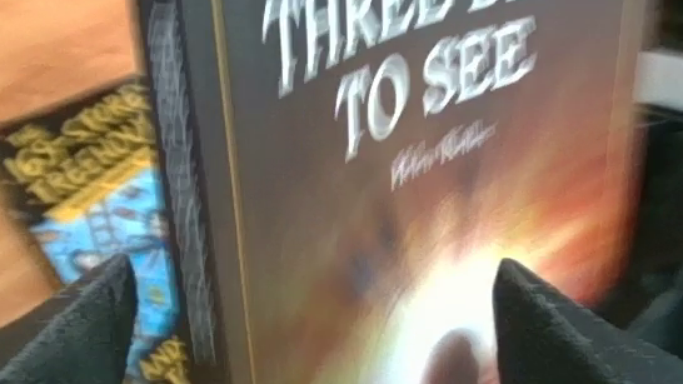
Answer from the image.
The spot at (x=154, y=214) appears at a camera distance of 50.0 cm.
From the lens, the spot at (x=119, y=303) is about 13.4 cm away.
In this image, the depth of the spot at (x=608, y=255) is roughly 24.1 cm.
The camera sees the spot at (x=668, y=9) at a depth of 24.7 cm.
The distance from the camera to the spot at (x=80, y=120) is 51.4 cm.
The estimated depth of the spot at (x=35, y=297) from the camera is 45.6 cm.
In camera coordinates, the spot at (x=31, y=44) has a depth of 54.2 cm.
